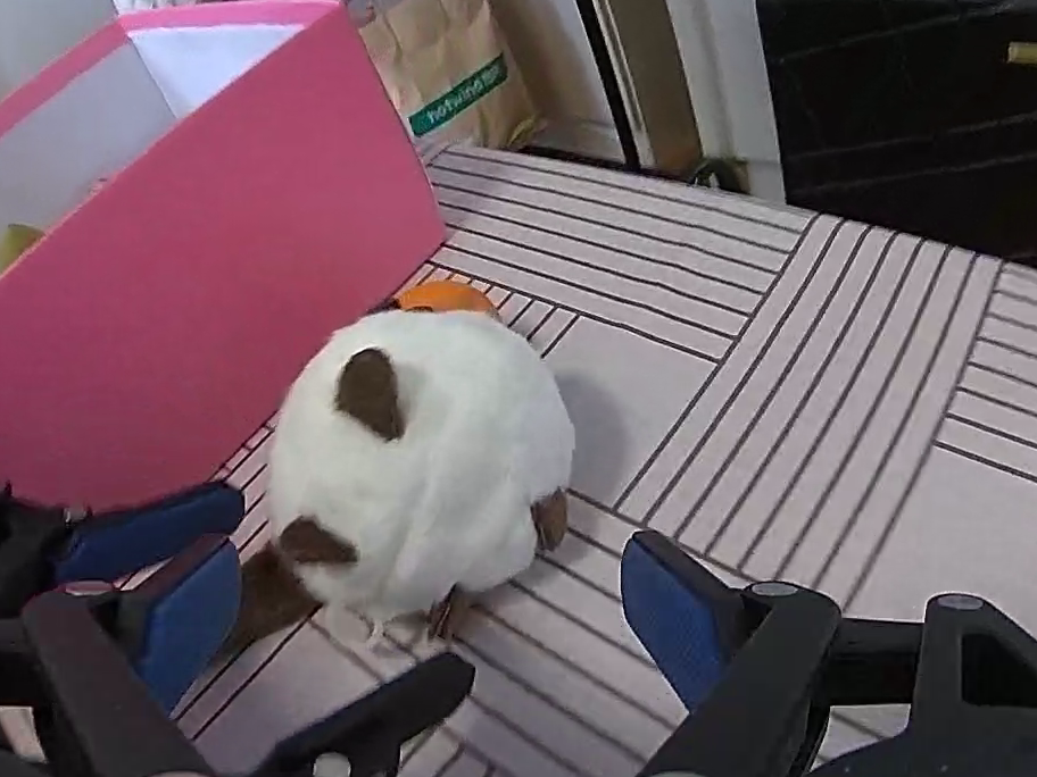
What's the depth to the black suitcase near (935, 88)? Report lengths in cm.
~66.4 cm.
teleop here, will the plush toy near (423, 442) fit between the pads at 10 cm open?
Yes.
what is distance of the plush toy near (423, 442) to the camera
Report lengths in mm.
~191 mm.
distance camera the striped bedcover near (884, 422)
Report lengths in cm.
~21.5 cm.
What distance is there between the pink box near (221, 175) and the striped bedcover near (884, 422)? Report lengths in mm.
~217 mm.
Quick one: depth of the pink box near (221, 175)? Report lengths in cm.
~26.6 cm.
